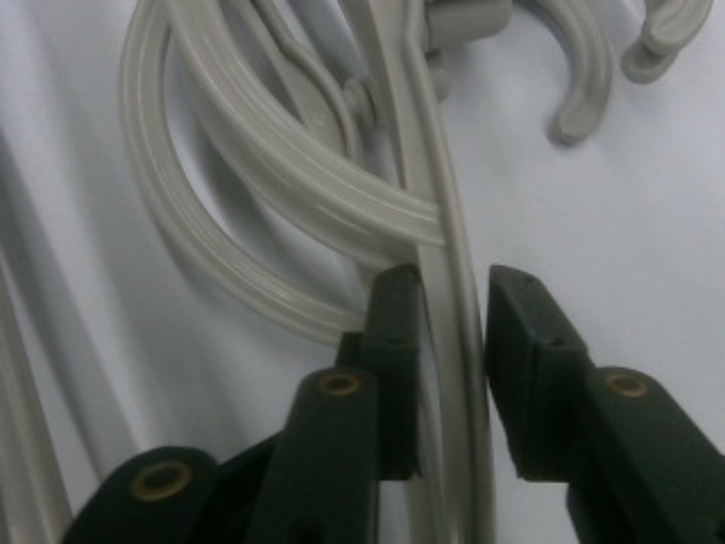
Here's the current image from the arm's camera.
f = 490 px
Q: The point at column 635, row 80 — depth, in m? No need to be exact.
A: 0.14 m
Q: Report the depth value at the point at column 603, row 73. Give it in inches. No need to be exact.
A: 5 in
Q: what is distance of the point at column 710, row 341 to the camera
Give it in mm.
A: 128 mm
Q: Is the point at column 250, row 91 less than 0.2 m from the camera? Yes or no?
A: yes
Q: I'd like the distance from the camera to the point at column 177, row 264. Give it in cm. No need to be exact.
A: 13 cm
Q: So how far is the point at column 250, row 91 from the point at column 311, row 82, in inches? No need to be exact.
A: 1 in
